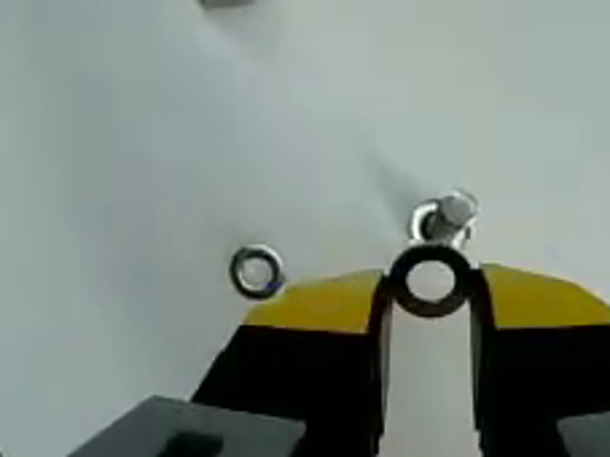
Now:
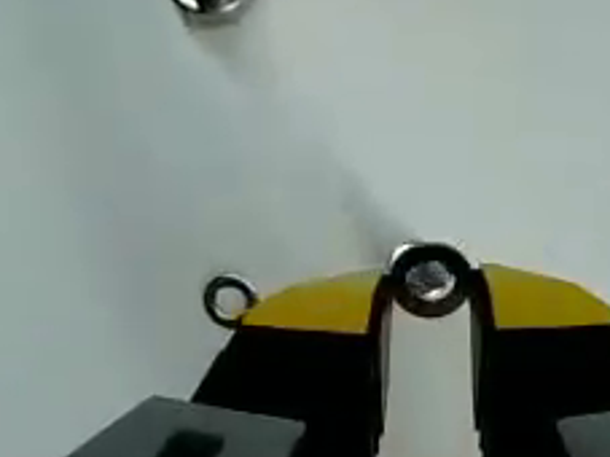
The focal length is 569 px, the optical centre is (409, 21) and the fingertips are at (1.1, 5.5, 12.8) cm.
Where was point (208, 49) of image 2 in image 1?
[223, 31]
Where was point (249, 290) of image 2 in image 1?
[275, 262]
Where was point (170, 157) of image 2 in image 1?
[190, 136]
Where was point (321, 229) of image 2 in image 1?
[344, 201]
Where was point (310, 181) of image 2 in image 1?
[330, 157]
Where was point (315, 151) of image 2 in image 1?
[333, 128]
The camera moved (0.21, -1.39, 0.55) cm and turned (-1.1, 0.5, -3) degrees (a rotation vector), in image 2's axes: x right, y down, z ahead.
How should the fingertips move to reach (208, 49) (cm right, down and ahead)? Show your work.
Match in image 1: (223, 31)
Lens distortion: small
With the camera's turn undone = (223, 31) rotated by (1.1, -0.5, 3) degrees = (218, 10)
Shift in y = 10 − 49 = -39 px
Pixels from centre = 10 − 21 = -11 px
Depth = (focal length × move down − pixels from centre × move ahead) / shift = (569 × (-1.39) − (-11) × 0.55) / (-39) = (-790.91 − (-6.05)) / (-39) = -784.86 / (-39) = 20.1 cm
Right of the camera ≈ -7.4 cm
Down from the camera ≈ 1.0 cm
Offset = (right, down, depth) − fingertips = (-7.4, 1.0, 20.1) − (1.1, 5.5, 12.8) = (-8.5, -4.5, 7.3) cm
Between the fingers? no
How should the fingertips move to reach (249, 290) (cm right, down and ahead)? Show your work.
Match in image 1: (275, 262)
Lens distortion: too large to triangulate
Estimated depth ≈ 17.0 cm
Right of the camera ≈ -5.4 cm
Down from the camera ≈ 9.0 cm
Offset = (right, down, depth) − fingertips = (-5.4, 9.0, 17.0) − (1.1, 5.5, 12.8) = (-6.5, 3.5, 4.2) cm
Between the fingers? no
